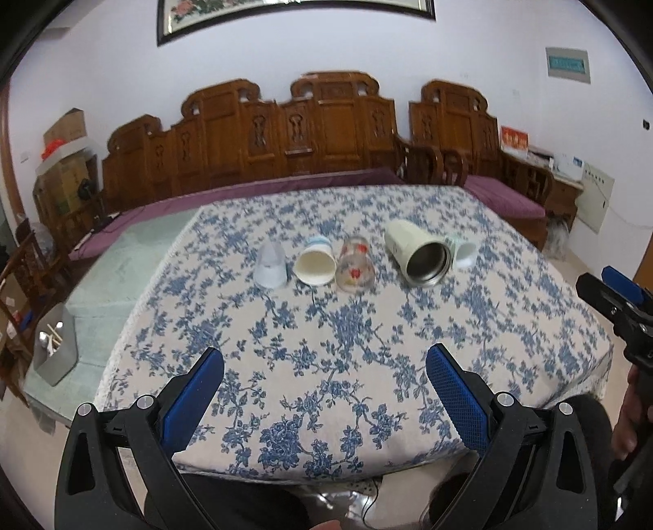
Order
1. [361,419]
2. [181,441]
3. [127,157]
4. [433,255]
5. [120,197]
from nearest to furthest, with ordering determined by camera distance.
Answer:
[181,441]
[361,419]
[433,255]
[127,157]
[120,197]

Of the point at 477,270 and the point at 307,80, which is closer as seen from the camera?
the point at 477,270

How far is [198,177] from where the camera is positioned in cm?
135.0

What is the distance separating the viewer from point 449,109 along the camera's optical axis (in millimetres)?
1210

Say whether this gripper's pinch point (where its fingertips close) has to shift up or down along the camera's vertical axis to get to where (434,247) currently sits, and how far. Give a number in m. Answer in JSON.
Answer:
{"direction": "up", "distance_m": 0.088}

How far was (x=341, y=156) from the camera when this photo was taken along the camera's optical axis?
1.356m

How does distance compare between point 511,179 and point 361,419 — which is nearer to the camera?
point 361,419

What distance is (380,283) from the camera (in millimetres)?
440

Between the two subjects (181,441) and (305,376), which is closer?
(181,441)

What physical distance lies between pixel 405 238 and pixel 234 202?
62.5 cm

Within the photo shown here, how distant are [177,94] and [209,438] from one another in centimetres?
181.5

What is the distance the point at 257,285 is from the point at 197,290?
125 millimetres

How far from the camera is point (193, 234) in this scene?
643mm

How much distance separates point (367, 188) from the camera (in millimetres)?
836

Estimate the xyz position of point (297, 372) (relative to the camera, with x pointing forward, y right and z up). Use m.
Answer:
(0.309, -0.038, -0.124)

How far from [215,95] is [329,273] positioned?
146.5cm

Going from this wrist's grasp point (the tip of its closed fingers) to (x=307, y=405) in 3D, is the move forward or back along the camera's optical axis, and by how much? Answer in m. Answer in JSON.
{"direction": "forward", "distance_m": 0.141}

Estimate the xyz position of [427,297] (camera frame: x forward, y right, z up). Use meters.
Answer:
(0.404, 0.173, -0.034)

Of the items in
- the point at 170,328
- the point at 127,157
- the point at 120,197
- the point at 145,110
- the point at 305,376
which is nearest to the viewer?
the point at 305,376

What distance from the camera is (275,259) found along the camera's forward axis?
17.08 inches

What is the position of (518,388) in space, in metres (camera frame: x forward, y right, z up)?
(0.247, 0.266, -0.155)

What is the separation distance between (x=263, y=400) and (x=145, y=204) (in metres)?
1.757

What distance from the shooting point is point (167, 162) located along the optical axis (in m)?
1.281

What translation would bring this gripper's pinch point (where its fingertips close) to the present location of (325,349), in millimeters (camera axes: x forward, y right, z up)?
(204, -1, -65)

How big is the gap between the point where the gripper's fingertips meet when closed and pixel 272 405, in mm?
197

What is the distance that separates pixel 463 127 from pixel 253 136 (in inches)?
53.24

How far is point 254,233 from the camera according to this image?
611mm
